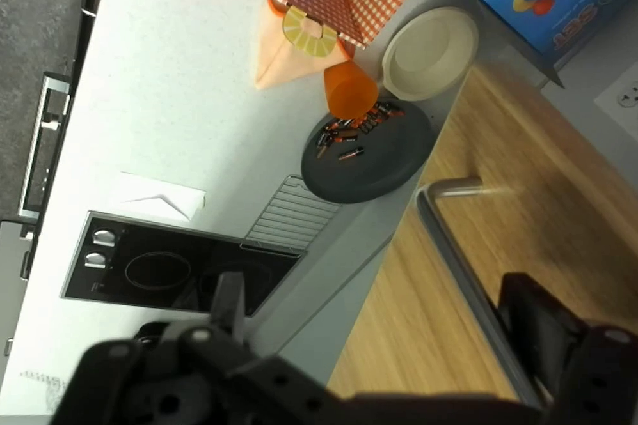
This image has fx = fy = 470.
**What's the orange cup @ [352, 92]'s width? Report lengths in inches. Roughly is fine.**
3in

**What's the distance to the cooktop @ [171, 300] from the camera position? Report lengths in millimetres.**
1204mm

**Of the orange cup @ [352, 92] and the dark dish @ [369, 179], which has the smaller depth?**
the orange cup

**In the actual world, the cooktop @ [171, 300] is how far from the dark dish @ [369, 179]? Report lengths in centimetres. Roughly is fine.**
59cm

